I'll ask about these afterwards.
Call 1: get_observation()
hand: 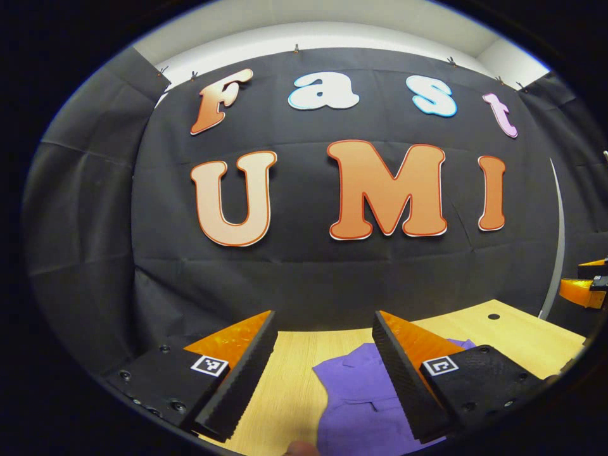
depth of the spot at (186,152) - 64.5 cm
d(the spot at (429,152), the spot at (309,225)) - 45.4 cm
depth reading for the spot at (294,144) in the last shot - 56.9 cm
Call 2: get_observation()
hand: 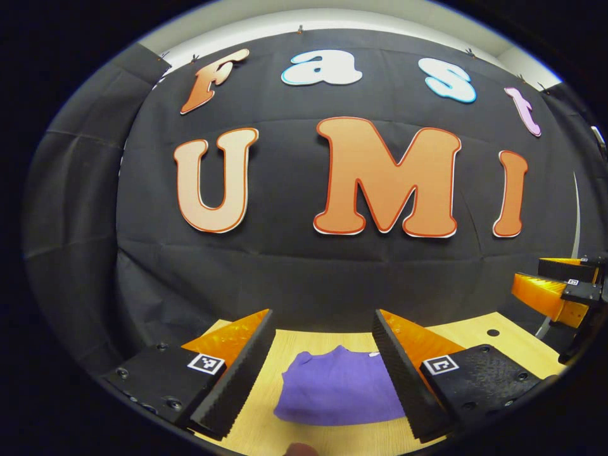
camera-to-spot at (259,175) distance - 51.0 cm
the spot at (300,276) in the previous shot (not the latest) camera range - 59.9 cm
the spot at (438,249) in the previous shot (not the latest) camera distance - 53.8 cm
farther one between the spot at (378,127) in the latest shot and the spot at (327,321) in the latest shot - the spot at (327,321) in the latest shot
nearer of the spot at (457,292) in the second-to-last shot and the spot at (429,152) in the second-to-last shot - the spot at (429,152) in the second-to-last shot
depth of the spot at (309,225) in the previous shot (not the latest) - 57.3 cm
